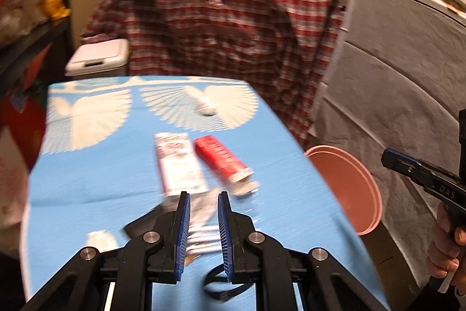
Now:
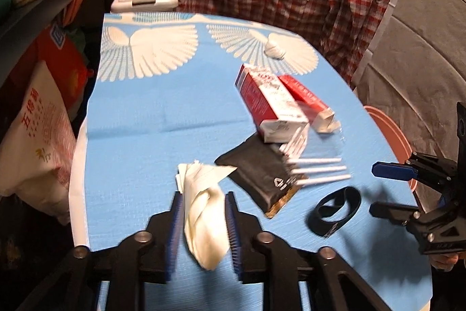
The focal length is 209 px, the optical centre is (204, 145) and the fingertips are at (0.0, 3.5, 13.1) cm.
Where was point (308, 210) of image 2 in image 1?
[205, 275]
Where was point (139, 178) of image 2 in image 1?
[63, 241]
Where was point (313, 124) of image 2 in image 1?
[227, 187]
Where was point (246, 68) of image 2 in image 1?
[157, 138]
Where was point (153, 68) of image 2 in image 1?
[85, 139]
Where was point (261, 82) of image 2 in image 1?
[166, 153]
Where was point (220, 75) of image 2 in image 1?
[142, 143]
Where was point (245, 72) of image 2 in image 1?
[156, 142]
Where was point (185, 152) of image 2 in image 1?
[99, 221]
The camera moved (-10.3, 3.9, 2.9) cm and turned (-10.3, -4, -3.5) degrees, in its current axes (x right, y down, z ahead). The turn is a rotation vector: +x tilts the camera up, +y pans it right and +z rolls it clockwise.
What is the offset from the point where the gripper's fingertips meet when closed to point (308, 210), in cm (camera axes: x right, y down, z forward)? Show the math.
Match in image 1: (205, 275)
Lens distortion: too large to triangulate
Depth ~ 19.9 cm
Right of the camera ~ 11.3 cm
Down from the camera ~ 7.0 cm
Offset = (right, down, depth) - fingertips = (11.3, 7.0, 19.9) - (0.0, 3.5, 13.1) = (11.3, 3.5, 6.8) cm
If I closed now, would that point be between the fingertips? no
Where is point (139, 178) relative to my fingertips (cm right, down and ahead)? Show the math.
Match in image 1: (63, 241)
Lens distortion: too large to triangulate
Depth ~ 19.8 cm
Right of the camera ~ -6.4 cm
Down from the camera ~ 3.2 cm
Offset = (right, down, depth) - fingertips = (-6.4, 3.2, 19.8) - (0.0, 3.5, 13.1) = (-6.4, -0.3, 6.7) cm
If I closed now, would that point be between the fingertips? no
